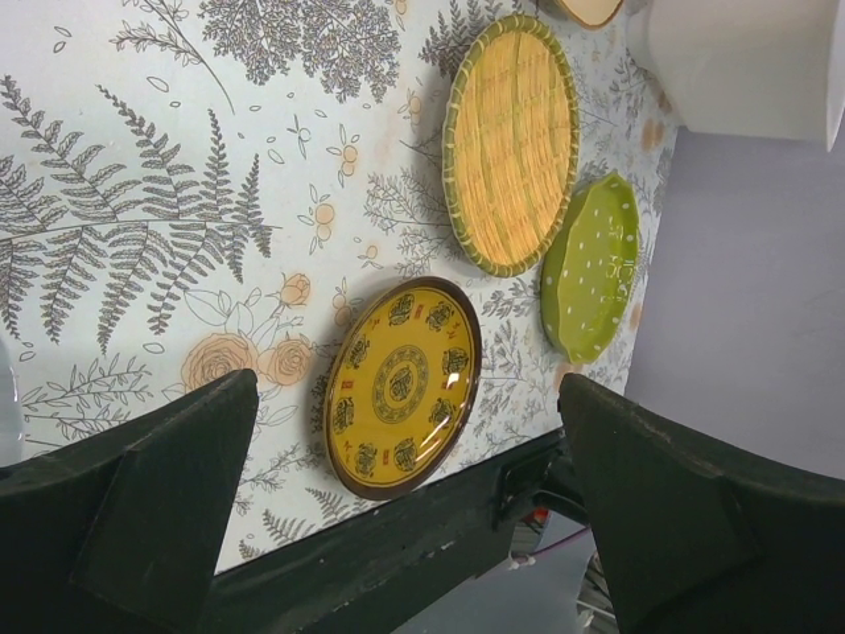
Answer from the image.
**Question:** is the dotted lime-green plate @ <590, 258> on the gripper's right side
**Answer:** yes

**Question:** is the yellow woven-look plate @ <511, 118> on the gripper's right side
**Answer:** yes

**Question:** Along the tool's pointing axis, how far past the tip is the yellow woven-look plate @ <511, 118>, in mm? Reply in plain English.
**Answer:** Along where the gripper points, the separation between its tips and the yellow woven-look plate @ <511, 118> is 273 millimeters.

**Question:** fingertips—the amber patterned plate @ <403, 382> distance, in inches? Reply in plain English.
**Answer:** The amber patterned plate @ <403, 382> lies roughly 8.1 inches from the fingertips.

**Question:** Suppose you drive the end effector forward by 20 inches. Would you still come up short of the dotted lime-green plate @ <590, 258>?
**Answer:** no

